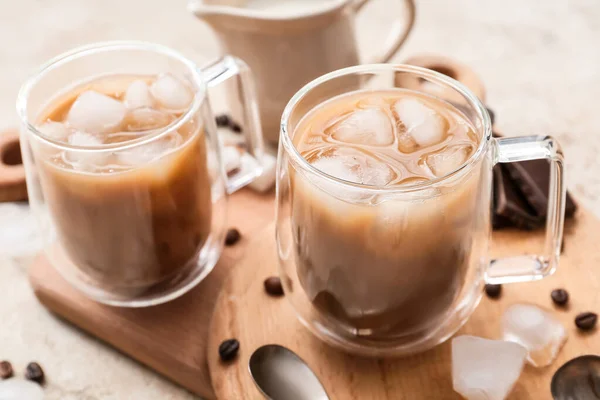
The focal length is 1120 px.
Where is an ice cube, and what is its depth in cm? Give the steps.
Pixel: (355, 167)
Opposite edges: (316, 159), (393, 176)
Span in pixels = √((393 − 316)² + (176 − 159)²) = 79 px
Real span ≈ 2.9 cm
Depth = focal length × real span / span in pixels = 1120 × 2.9 / 79 = 41.1 cm
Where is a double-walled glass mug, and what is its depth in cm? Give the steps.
Pixel: (396, 228)
Opposite edges: (394, 66), (396, 354)
Span in pixels = √((396 − 394)² + (354 − 66)²) = 288 px
Real span ≈ 11.2 cm
Depth = focal length × real span / span in pixels = 1120 × 11.2 / 288 = 43.6 cm
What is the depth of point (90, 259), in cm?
48.4
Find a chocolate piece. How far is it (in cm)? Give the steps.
Pixel: (536, 185)
Opposite edges: (514, 163), (568, 217)
Span in pixels = √((568 − 514)² + (217 − 163)²) = 76 px
Real span ≈ 3.6 cm
Depth = focal length × real span / span in pixels = 1120 × 3.6 / 76 = 53.1 cm
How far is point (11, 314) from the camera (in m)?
0.518
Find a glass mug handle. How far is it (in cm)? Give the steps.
Pixel: (553, 213)
Opposite edges: (529, 280), (539, 136)
Span in pixels = √((539 − 529)² + (280 − 136)²) = 144 px
Real span ≈ 5.7 cm
Depth = focal length × real span / span in pixels = 1120 × 5.7 / 144 = 44.3 cm
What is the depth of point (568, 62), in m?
0.678
